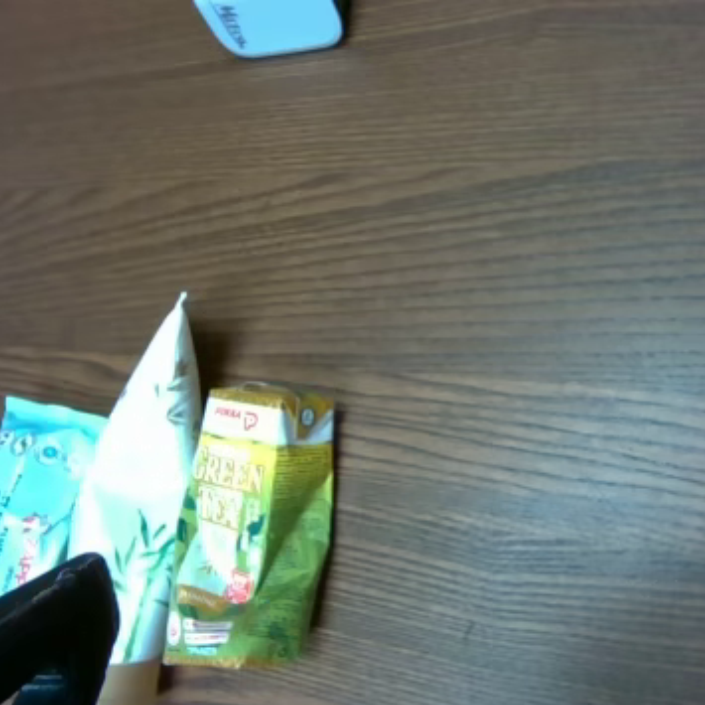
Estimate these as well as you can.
<question>Tell me which way, left or right, the TCP should go for the teal packet at column 46, row 437.</question>
<answer>left</answer>
